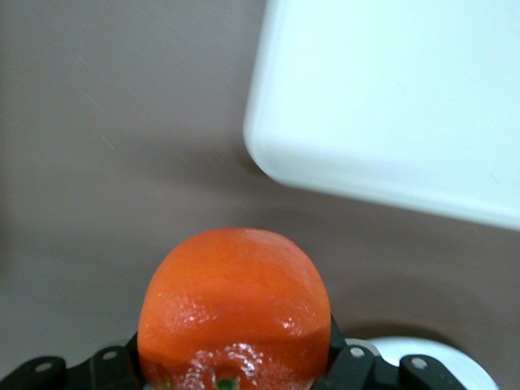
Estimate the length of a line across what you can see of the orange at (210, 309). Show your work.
True size ≈ 7.1 cm
Endpoints: (142, 309), (329, 309)
Size in the image = 329 - 142 = 187 px
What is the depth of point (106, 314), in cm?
27.3
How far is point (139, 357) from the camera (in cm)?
10.9
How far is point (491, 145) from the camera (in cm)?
23.4
